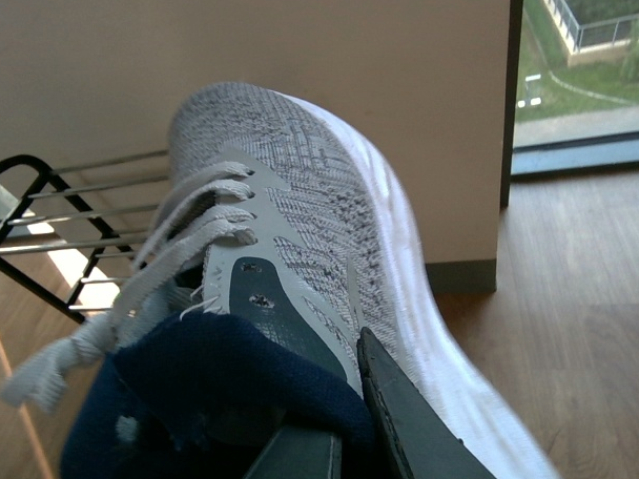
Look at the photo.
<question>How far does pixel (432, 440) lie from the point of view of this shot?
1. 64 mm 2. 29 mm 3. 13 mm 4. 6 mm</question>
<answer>1. 64 mm</answer>
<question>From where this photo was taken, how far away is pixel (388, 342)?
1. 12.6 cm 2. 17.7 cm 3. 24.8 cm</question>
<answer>1. 12.6 cm</answer>
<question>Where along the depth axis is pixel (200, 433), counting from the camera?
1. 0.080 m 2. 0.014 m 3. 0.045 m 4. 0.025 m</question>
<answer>1. 0.080 m</answer>
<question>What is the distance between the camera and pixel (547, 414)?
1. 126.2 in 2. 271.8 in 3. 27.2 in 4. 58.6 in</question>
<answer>3. 27.2 in</answer>
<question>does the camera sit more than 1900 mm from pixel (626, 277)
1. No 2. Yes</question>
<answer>1. No</answer>
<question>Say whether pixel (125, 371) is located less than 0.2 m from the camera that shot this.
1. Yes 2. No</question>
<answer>1. Yes</answer>
